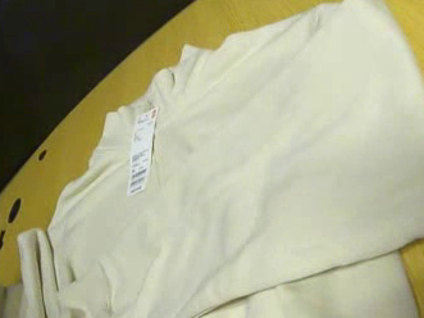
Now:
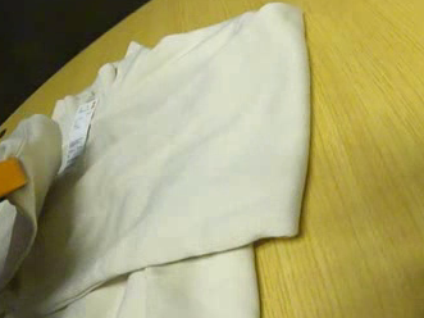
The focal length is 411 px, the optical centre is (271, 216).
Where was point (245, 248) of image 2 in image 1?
[395, 252]
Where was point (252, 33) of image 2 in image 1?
[343, 24]
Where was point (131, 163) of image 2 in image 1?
[221, 172]
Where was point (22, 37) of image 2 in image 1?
[58, 51]
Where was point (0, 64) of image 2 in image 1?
[37, 81]
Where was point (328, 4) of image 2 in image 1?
out of view
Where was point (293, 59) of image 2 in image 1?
[398, 47]
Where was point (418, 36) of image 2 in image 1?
out of view
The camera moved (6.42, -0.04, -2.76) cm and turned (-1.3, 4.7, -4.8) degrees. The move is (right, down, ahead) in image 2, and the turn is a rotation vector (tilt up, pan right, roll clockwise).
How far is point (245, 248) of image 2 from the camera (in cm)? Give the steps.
Match in image 1: (395, 252)
Lens distortion: too large to triangulate
Depth ~ 25.5 cm
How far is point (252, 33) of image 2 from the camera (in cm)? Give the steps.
Match in image 1: (343, 24)
Lens distortion: too large to triangulate
Depth ~ 33.0 cm
